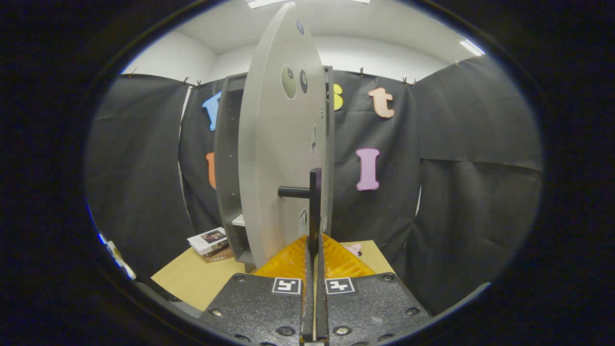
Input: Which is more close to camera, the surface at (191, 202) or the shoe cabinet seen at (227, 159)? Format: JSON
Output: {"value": "shoe cabinet seen at (227, 159)"}
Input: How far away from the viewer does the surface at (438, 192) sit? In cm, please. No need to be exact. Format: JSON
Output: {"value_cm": 78}
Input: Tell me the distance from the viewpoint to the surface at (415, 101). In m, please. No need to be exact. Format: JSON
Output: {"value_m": 0.88}
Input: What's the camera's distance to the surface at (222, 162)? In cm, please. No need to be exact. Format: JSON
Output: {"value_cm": 47}
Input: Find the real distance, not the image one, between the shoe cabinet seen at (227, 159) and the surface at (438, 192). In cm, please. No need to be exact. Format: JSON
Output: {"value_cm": 118}
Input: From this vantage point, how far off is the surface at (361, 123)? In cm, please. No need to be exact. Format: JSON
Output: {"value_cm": 93}
